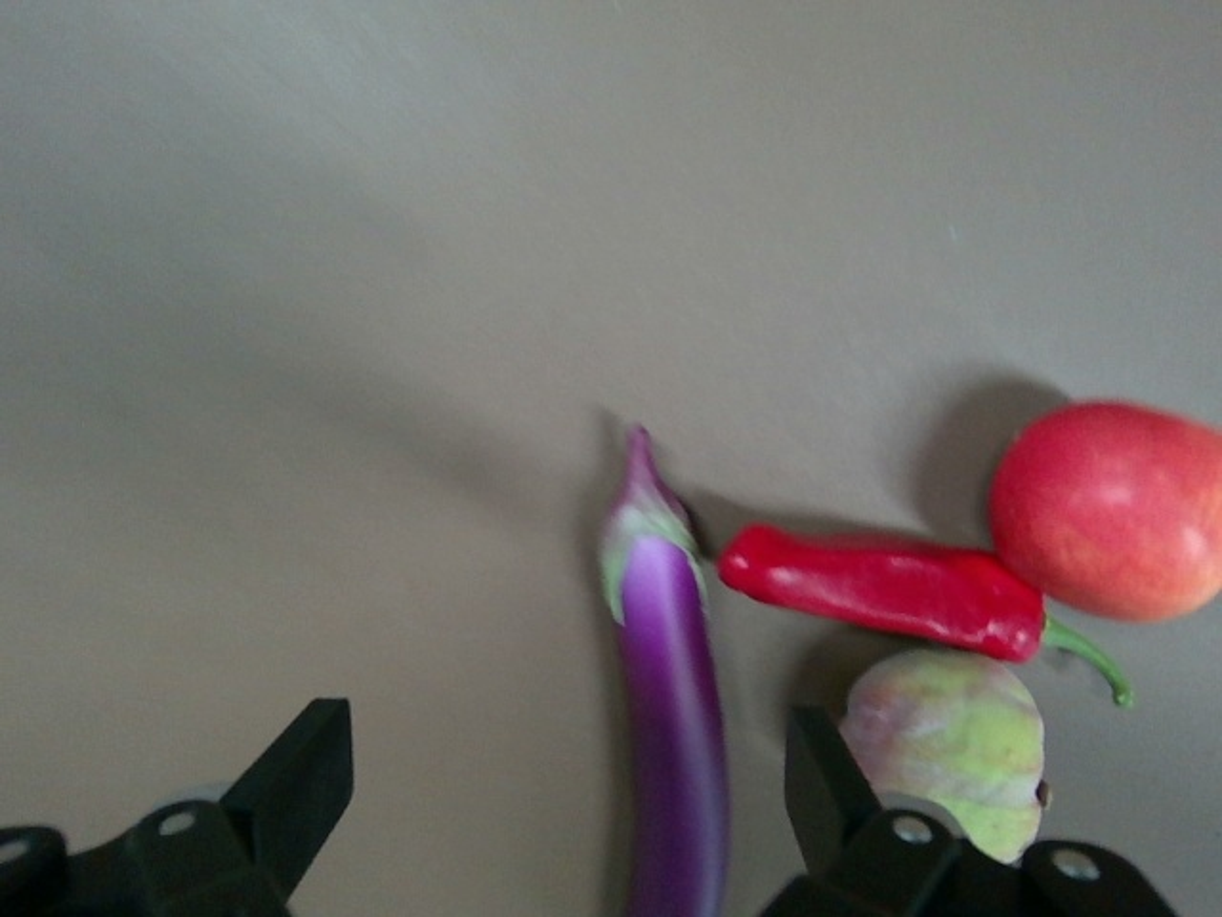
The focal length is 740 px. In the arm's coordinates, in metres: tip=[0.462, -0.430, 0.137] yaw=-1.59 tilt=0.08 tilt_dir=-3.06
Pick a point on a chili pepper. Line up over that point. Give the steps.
Chili pepper: pixel (951, 597)
Going straight down, the gripper lands at: (589, 560)
Gap right in the image ≈ 0.133 m
Gap up in the image ≈ -0.005 m
Image right, in the arm's axes = (cos(yaw), sin(yaw)) = (cos(-1.59), sin(-1.59)) = (-0.019, -1.000)
Image up, in the arm's axes = (-sin(yaw), cos(yaw)) = (1.000, -0.019)
Move = gap right × image right + gap up × image up = 0.133 × (-0.019, -1.000) + (-0.005) × (1.000, -0.019) = (-0.008, -0.133) m
New position = tip + move = (0.462, -0.430) + (-0.008, -0.133) = (0.454, -0.563) m
Length of the move = √((-0.008)² + (-0.133)²) = 0.133 m
Lined up to begin with (within 0.02 m)? 0.133 ≥ 0.02, so no
